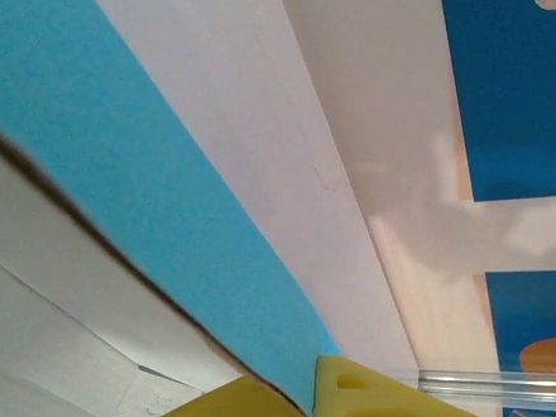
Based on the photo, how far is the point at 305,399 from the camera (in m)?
0.073

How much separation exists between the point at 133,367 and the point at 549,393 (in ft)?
2.433

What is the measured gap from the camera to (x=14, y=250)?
0.180 m

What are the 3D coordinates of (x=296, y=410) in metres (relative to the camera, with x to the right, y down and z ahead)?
(0.003, 0.029, 0.071)

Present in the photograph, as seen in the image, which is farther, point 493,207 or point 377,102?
point 493,207

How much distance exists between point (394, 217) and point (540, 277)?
202 millimetres

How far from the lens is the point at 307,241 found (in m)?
0.432

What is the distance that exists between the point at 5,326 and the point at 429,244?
525 millimetres

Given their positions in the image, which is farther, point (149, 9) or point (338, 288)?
point (338, 288)

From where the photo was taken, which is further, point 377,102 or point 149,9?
point 377,102

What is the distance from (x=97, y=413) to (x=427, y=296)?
0.558m

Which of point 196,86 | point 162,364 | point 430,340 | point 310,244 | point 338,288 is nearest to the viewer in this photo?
point 162,364

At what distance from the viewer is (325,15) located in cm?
44.8

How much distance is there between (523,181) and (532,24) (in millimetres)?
175

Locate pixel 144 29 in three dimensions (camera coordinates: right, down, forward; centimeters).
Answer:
(-6.9, -9.3, 26.0)

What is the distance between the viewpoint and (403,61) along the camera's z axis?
0.458 m

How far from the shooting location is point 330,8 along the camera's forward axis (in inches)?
17.39

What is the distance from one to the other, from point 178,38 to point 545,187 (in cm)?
41.8

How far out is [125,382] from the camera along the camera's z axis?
230mm

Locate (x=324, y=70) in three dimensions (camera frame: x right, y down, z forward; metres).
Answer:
(0.046, -0.136, 0.484)

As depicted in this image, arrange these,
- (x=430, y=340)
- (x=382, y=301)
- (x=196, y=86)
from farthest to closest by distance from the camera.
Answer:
(x=430, y=340)
(x=382, y=301)
(x=196, y=86)

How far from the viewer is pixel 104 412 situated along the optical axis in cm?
21.8

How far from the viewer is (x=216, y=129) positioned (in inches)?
12.41
